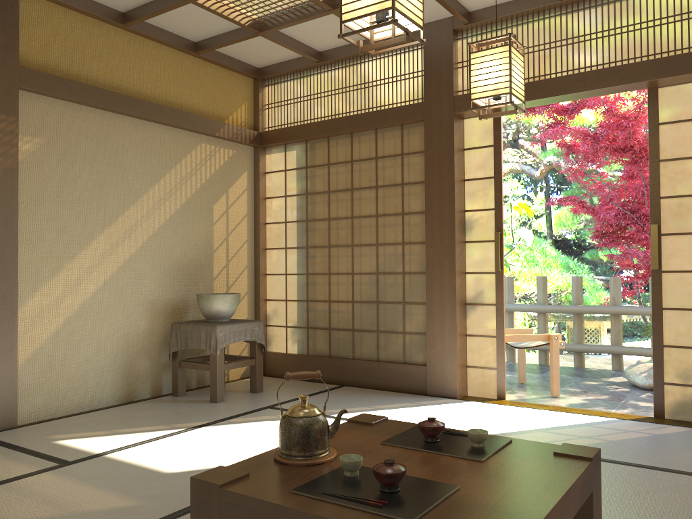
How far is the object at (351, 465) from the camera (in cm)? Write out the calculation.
Endpoints: (350, 453), (350, 477)
Actual size ~ 7.4 cm
Size in the image = 477 - 453 = 24 px
Focal length ~ 600 px
Distance from the camera = focal length * actual size / size in the image = 600 * 7.4 / 24 = 185.0 cm
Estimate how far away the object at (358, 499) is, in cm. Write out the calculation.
Endpoints: (321, 492), (386, 504)
Actual size ~ 18.5 cm
Size in the image = sqrt((386 - 321)**2 + (504 - 492)**2) = 66 px
Distance from the camera = focal length * actual size / size in the image = 600 * 18.5 / 66 = 168.2 cm
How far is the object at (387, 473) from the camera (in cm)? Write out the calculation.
Endpoints: (372, 470), (406, 470)
Actual size ~ 9.8 cm
Size in the image = 406 - 372 = 34 px
Distance from the camera = focal length * actual size / size in the image = 600 * 9.8 / 34 = 172.9 cm
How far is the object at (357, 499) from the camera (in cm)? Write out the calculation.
Endpoints: (322, 492), (385, 505)
Actual size ~ 17.7 cm
Size in the image = sqrt((385 - 322)**2 + (505 - 492)**2) = 64 px
Distance from the camera = focal length * actual size / size in the image = 600 * 17.7 / 64 = 165.9 cm
